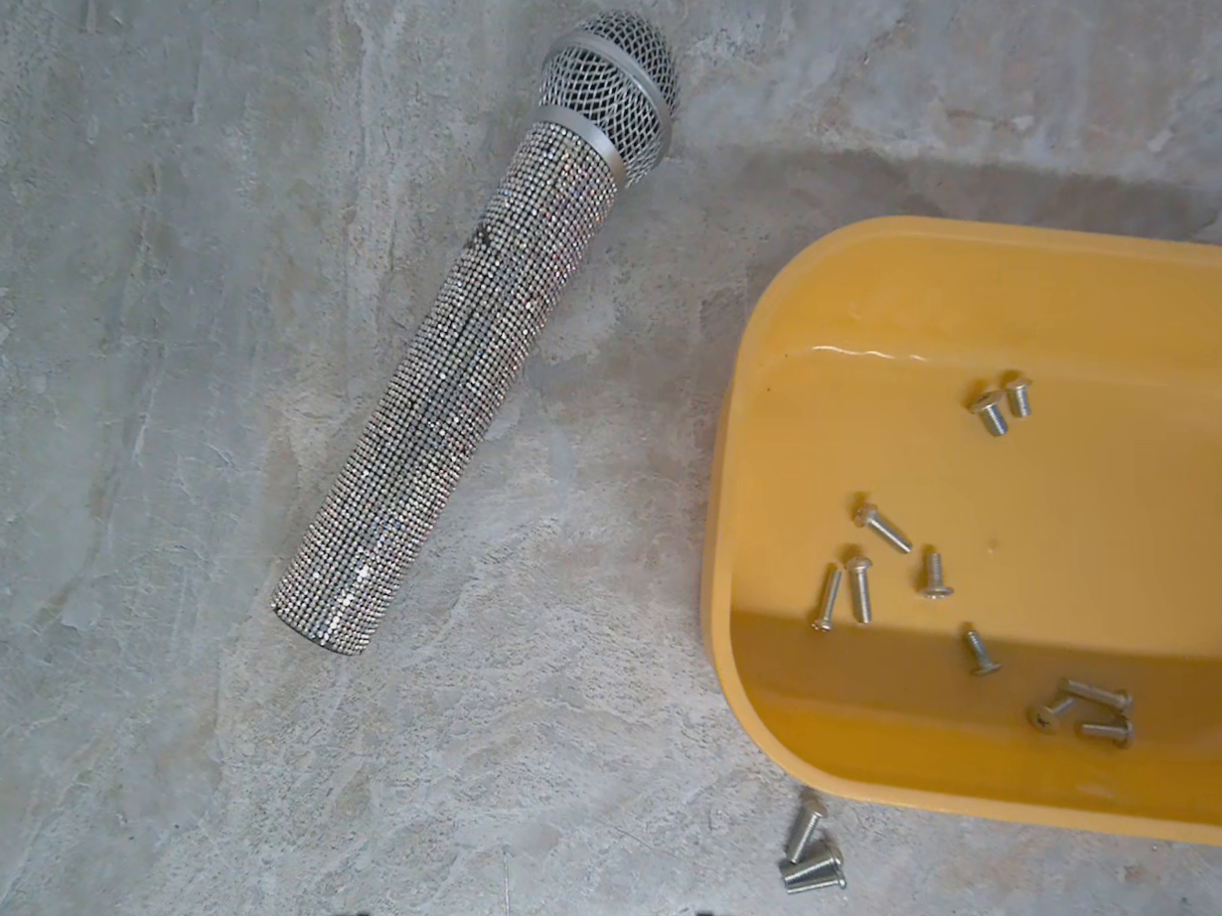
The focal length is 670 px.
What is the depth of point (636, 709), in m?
0.26
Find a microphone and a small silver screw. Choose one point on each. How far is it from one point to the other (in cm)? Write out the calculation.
Microphone: at (592, 146), depth ≈ 22.1 cm
Small silver screw: at (870, 519), depth ≈ 25.3 cm
Difference in the image plane ≈ 15.7 cm
Depth difference = 25.3 − 22.1 = 3.2 cm
Straight-line distance = √(difference in the image plane² + depth difference²) = √(15.7² + 3.2²) = 16.0 cm
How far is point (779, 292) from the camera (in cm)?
19.7
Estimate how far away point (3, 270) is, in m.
0.27
